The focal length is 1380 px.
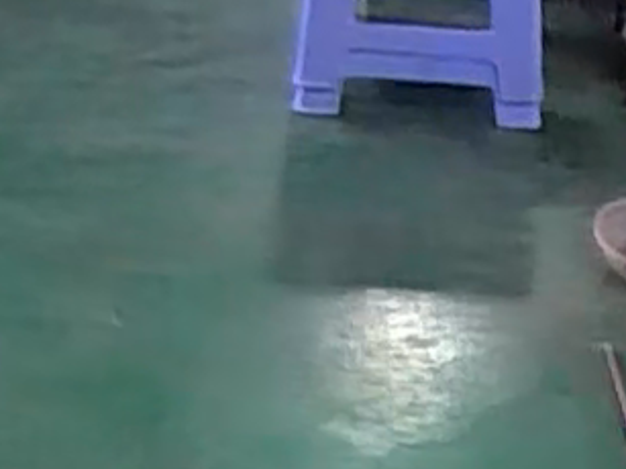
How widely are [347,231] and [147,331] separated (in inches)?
8.86

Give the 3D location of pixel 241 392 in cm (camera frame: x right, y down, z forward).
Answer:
(-5.5, 12.5, 113.3)

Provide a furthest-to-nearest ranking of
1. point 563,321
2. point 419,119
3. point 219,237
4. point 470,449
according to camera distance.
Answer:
point 419,119 > point 219,237 > point 563,321 > point 470,449

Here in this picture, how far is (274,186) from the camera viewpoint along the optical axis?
1.398 meters

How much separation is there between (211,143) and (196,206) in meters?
0.111

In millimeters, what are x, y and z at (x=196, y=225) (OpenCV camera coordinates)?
(-108, -9, 1361)

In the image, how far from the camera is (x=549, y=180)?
1403 millimetres

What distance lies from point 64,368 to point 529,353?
1.244 feet

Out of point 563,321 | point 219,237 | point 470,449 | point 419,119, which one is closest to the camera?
point 470,449

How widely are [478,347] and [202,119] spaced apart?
466 mm

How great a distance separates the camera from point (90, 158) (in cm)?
144.9

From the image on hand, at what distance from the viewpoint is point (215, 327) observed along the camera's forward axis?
3.986 ft

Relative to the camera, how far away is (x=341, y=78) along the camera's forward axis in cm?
148.7

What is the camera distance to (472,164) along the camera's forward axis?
1.432 m

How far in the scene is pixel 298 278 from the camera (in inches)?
51.52

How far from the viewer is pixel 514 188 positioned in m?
1.398

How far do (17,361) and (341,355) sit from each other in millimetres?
261

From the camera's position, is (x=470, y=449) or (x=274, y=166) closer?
(x=470, y=449)

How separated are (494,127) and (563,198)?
0.511 ft

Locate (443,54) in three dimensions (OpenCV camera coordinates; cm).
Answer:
(13.5, -18.8, 143.8)

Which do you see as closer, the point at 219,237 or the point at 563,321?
the point at 563,321

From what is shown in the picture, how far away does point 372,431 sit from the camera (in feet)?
3.605

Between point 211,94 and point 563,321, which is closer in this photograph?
point 563,321
